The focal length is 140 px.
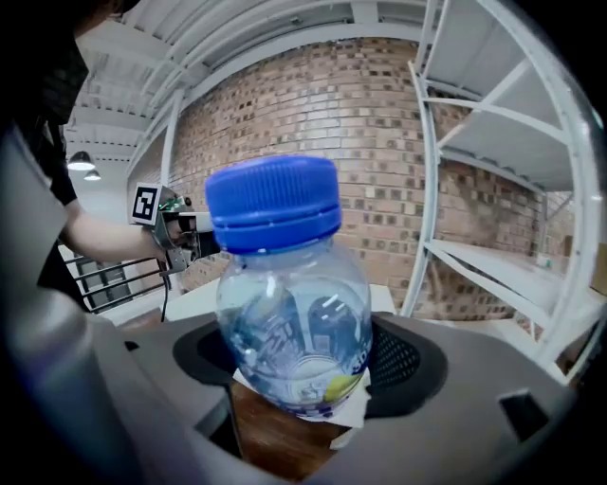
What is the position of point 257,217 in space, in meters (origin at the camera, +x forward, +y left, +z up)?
(0.058, 0.019, 0.009)

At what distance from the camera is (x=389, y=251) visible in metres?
0.634

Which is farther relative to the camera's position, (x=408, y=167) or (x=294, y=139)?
(x=294, y=139)

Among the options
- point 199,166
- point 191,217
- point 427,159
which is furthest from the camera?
point 199,166

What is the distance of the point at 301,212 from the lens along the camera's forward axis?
60 millimetres

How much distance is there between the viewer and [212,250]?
250mm

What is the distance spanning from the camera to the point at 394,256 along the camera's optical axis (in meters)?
0.628

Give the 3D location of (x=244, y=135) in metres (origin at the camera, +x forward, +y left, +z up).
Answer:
(0.827, 0.411, 0.713)

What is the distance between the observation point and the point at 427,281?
0.570 m

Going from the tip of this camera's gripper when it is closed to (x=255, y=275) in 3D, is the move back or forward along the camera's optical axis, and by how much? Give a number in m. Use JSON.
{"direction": "back", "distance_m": 0.040}

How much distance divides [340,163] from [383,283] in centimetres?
65.1

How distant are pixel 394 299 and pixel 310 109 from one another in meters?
1.145

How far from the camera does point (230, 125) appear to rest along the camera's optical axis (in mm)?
856

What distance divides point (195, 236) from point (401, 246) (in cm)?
77.1

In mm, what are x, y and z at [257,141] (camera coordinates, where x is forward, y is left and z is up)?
(797, 296, 626)

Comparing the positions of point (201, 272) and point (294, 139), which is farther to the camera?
point (201, 272)

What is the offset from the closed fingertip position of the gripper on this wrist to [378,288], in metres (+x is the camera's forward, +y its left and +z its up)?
(0.539, -0.383, -0.197)

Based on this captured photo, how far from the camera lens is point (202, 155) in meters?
1.017

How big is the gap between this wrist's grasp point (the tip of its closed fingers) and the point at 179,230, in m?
0.221

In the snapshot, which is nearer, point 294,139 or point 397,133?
point 397,133

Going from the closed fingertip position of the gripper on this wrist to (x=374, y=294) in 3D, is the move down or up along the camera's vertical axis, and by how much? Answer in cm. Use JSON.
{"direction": "down", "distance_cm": 20.7}

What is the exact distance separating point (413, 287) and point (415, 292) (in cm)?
2.8

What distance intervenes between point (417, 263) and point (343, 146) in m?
0.662

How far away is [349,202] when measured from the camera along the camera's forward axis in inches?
26.33

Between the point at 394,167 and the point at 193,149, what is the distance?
5.527 feet

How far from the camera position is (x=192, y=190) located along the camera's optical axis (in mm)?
1134

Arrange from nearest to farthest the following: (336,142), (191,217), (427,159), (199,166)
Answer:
1. (191,217)
2. (427,159)
3. (336,142)
4. (199,166)
